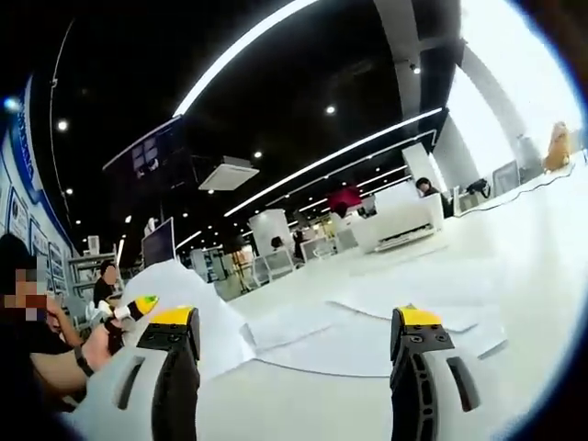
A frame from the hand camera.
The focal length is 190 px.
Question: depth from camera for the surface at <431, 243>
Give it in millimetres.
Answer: 502

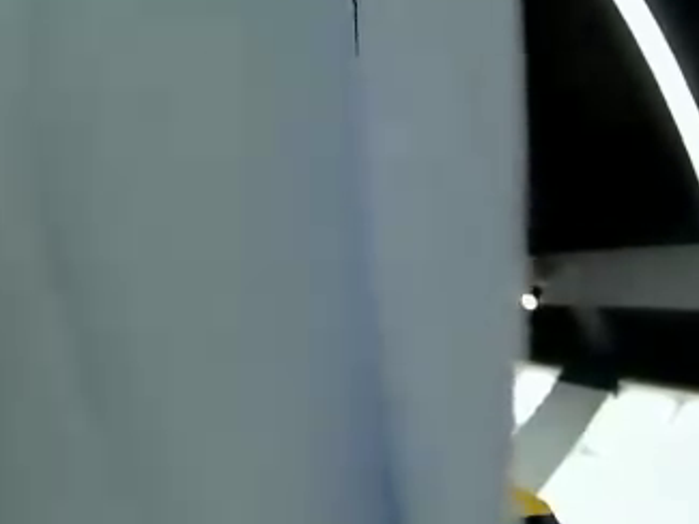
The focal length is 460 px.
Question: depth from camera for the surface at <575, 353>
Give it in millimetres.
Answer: 3648

